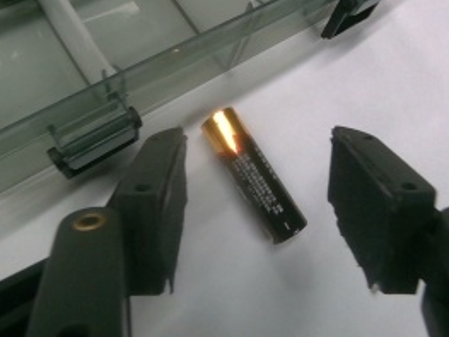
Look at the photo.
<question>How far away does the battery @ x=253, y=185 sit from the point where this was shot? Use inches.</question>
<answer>5.0 inches</answer>
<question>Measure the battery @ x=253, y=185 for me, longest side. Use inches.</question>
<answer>2.0 inches</answer>
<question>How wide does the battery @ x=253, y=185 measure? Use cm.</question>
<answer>1.3 centimetres</answer>
